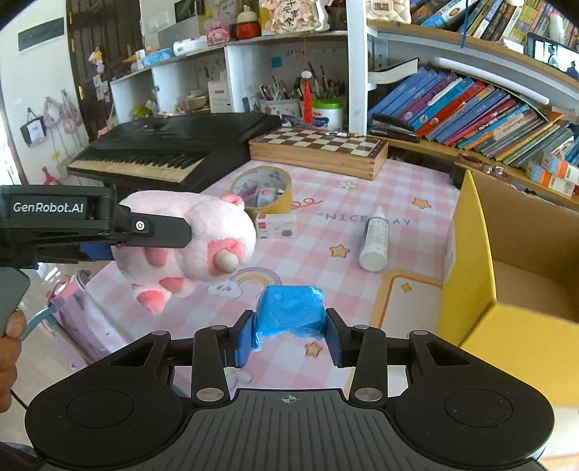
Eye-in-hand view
depth reading for the blue wrapped block located at column 290, row 311 (centimetres) ... 12.1
Euclidean the blue wrapped block located at column 290, row 311–the wooden chessboard located at column 318, row 149 (centimetres) ... 46.1
distance from camera to the table located at column 416, row 188 (centimetres) ... 47.3
distance from camera to the small white carton located at column 277, row 225 (centimetres) ... 36.1
